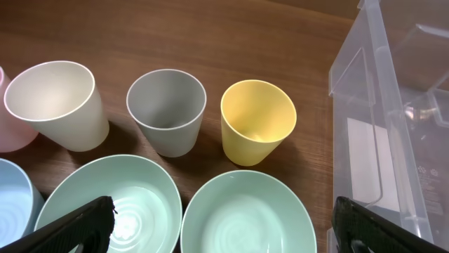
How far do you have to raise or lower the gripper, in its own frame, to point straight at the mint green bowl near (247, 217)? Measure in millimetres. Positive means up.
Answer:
-126
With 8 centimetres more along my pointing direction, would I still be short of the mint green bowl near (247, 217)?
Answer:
Yes.
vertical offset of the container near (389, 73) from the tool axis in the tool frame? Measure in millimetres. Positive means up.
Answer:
27
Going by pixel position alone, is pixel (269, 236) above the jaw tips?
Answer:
No.
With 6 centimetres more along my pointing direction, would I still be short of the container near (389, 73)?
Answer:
Yes.
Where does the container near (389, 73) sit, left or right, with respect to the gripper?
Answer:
right
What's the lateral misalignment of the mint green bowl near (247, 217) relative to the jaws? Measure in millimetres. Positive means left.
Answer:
-25
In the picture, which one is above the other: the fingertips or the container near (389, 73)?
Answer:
The container near (389, 73).
